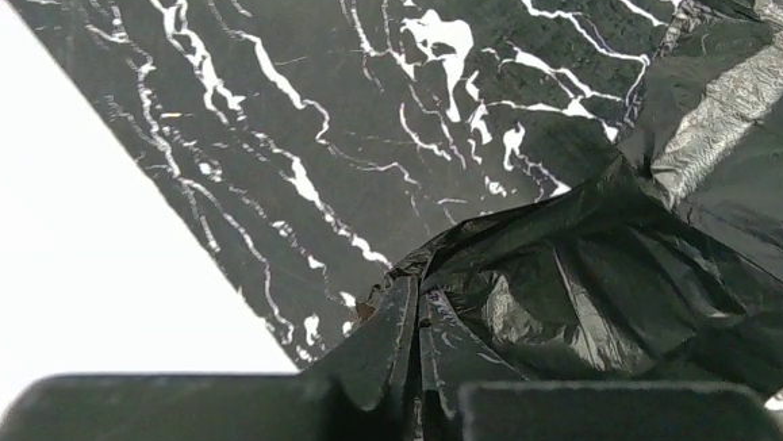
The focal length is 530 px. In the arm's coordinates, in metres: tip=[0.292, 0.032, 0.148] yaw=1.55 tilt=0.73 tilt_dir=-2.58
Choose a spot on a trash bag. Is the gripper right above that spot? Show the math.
Trash bag: at (699, 260)
Where the gripper would land: (539, 199)
Error right in the picture ~ 0.075 m
Error up in the picture ~ -0.015 m
Picture right, in the arm's axes = (cos(yaw), sin(yaw)) = (cos(1.55), sin(1.55)) = (0.021, 1.000)
Picture up, in the arm's axes = (-sin(yaw), cos(yaw)) = (-1.000, 0.021)
Move = error right * picture right + error up * picture up = 0.075 * (0.021, 1.000) + (-0.015) * (-1.000, 0.021) = (0.017, 0.075) m
Target = tip + move = (0.292, 0.032) + (0.017, 0.075) = (0.309, 0.107) m
Distance to move = sqrt(0.017**2 + 0.075**2) = 0.077 m
Lined up (within 0.02 m)? 0.077 >= 0.02, so no
